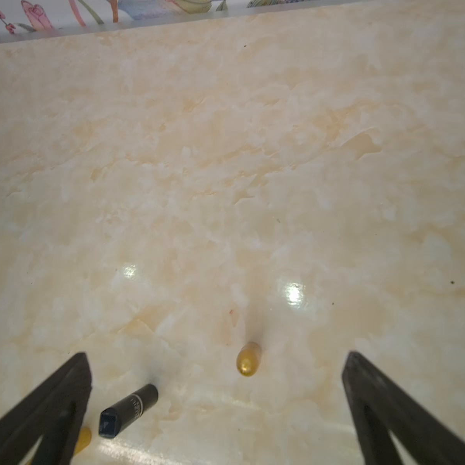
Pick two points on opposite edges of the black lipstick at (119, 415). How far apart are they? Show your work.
Physical size ≈ 7.0 cm
Endpoints: (98, 432), (155, 387)
Apparent size = √((155 − 98)² + (432 − 387)²) = 73 px
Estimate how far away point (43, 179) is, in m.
0.392
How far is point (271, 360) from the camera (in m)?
0.263
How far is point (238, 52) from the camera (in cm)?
38.7
